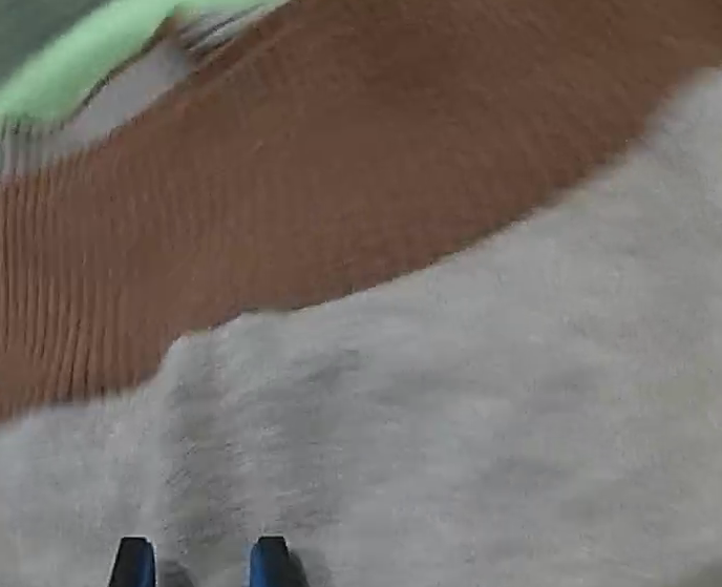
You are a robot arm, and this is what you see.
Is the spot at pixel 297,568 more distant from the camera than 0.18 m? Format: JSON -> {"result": false}
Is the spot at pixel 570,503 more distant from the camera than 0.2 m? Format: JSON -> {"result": false}
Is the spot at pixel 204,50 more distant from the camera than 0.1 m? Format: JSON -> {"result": true}
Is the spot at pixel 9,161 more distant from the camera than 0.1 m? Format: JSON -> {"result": true}
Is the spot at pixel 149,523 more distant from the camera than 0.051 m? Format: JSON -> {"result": true}
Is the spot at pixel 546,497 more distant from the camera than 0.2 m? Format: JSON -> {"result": false}
